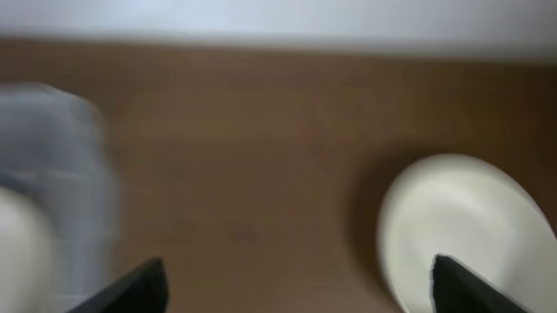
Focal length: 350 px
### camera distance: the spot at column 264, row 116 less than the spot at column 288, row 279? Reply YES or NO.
NO

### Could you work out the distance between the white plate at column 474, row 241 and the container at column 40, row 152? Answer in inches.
21 inches

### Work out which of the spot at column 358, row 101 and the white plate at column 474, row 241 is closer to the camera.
the white plate at column 474, row 241

